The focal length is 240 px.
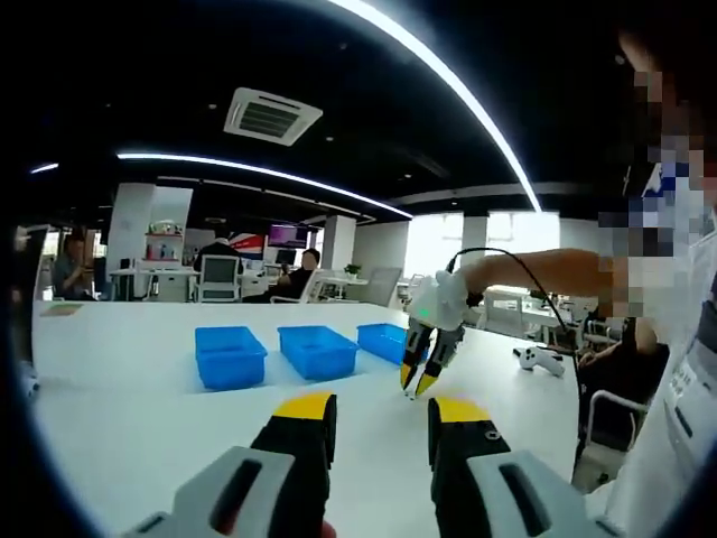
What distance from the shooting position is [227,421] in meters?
0.223

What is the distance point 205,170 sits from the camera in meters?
3.155

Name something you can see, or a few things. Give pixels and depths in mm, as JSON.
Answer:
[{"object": "white game controller", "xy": [540, 359], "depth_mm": 477}]

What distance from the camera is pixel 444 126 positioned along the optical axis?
2.173 meters

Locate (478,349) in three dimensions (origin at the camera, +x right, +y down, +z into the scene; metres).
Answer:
(0.323, 0.186, 0.682)

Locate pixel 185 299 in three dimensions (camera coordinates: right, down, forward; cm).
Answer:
(-235.7, 12.5, 225.1)

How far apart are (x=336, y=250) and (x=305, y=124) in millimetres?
3312

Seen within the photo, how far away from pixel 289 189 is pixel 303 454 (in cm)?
511.7

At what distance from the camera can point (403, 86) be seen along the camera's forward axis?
1.609 metres

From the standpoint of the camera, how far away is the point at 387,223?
17.402ft

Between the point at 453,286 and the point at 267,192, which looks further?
the point at 267,192

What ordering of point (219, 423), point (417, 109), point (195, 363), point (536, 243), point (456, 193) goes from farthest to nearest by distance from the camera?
point (456, 193) → point (536, 243) → point (417, 109) → point (195, 363) → point (219, 423)

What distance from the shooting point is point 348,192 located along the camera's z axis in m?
4.049

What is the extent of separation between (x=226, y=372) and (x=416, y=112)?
2.714m

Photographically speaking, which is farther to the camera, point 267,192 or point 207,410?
point 267,192

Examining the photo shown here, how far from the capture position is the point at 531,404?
1.085 feet

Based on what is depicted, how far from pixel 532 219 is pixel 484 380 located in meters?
4.208

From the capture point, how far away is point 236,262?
2269 mm
